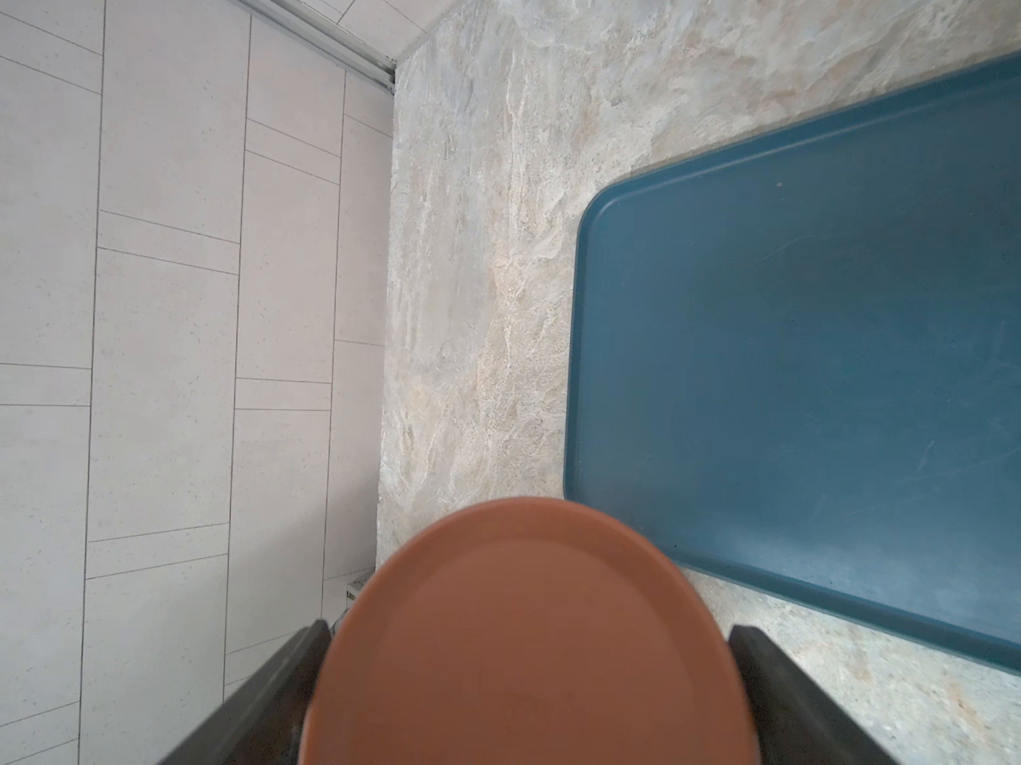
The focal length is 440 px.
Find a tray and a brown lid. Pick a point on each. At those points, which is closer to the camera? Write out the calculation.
Tray: pixel (873, 371), depth ≈ 25.0 cm
Brown lid: pixel (526, 642), depth ≈ 8.5 cm
Depths: 8.5 < 25.0
Closer to the camera: brown lid
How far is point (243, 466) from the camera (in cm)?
57.1
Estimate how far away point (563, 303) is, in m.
0.41
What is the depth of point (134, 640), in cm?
50.6
